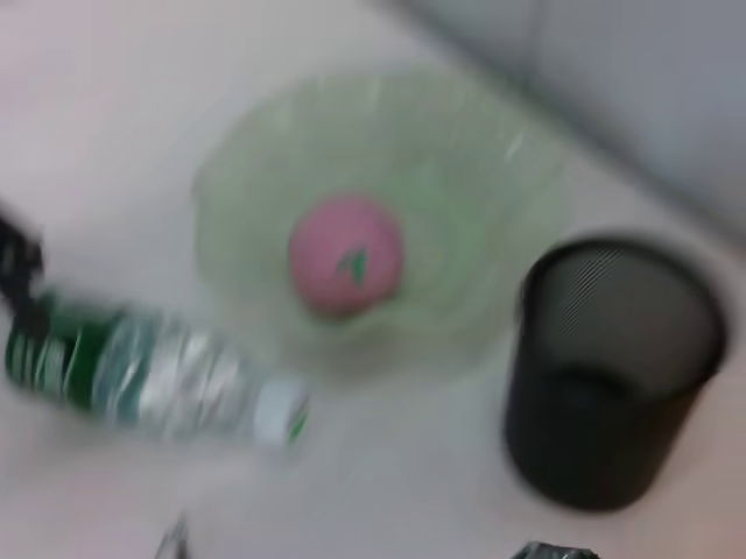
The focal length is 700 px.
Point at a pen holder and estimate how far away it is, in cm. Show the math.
Position in the image: (616, 373)
Edges: (598, 510), (635, 240)
Span in the image = sqrt((635 - 598)^2 + (510 - 240)^2) = 273 px
Physical span ≈ 12.6 cm
Distance from the camera = focal length * physical span / span in the image = 700 * 12.6 / 273 = 32.3 cm
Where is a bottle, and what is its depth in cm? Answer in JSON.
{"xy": [153, 373], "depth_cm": 34.7}
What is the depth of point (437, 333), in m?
0.415
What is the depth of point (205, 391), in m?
0.355
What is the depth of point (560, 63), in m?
0.505
